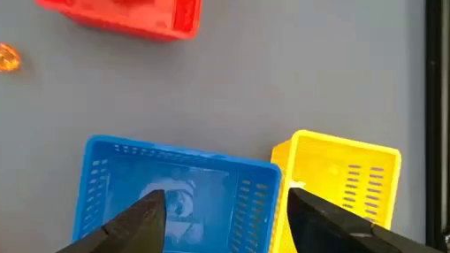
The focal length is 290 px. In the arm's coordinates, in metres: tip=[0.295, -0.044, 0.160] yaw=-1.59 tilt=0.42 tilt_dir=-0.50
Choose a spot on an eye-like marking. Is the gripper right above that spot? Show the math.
Eye-like marking: at (176, 204)
Where the gripper would land: (174, 177)
Offset right in the picture ≈ 0.001 m
Offset up in the picture ≈ -0.026 m
Picture right, in the arm's axes = (cos(yaw), sin(yaw)) = (cos(-1.59), sin(-1.59)) = (-0.019, -1.000)
Picture up, in the arm's axes = (-sin(yaw), cos(yaw)) = (1.000, -0.019)
Move = offset right * picture right + offset up * picture up = 0.001 * (-0.019, -1.000) + (-0.026) * (1.000, -0.019) = (-0.026, -0.001) m
New position = tip + move = (0.295, -0.044) + (-0.026, -0.001) = (0.269, -0.045) m
Length of the move = sqrt((-0.026)^2 + (-0.001)^2) = 0.026 m
Lined up (within 0.02 m)? 0.026 >= 0.02, so no
